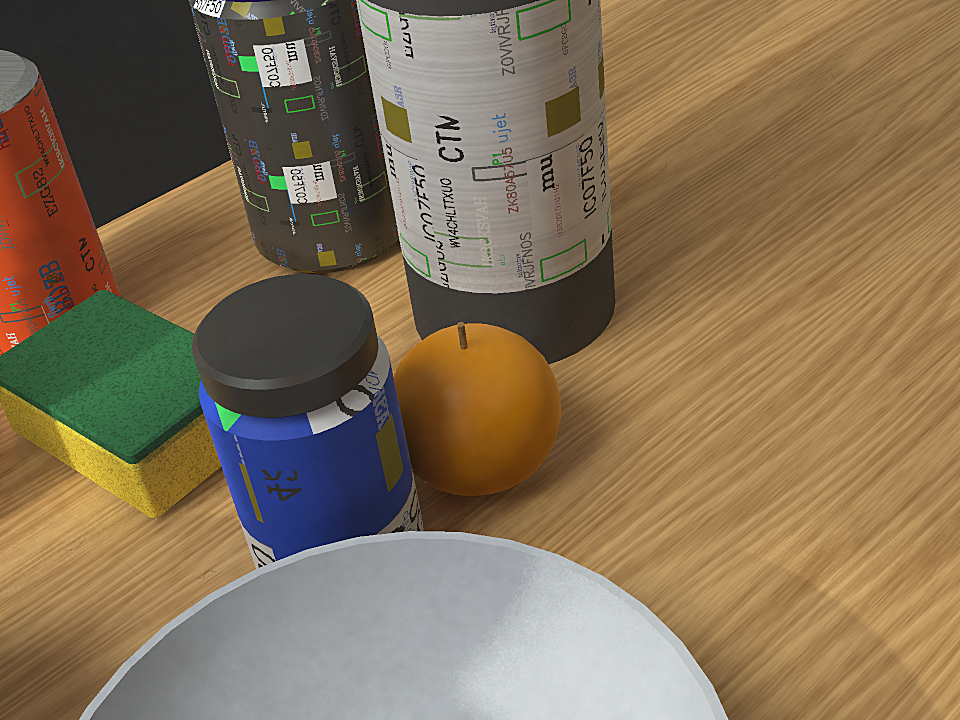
Quick check: width of the jar seen at (304, 415)? Give it in m. Tell me briefly.
=> Probably around 0.058 meters.
If I drew a straight line from the jar seen at (304, 415) to the sponge seen at (113, 400), how long would it be? Give it in m. Tell me briefly.
=> 0.131 meters or so.
What's the span of the jar seen at (304, 415) along its longest direction? Give it in m. Tell me briefly.
=> 0.086 meters, roughly.
Give me the depth of the sponge seen at (113, 400). Give it in m. Answer in a sentence.
=> The camera is 0.472 meters from the sponge seen at (113, 400).
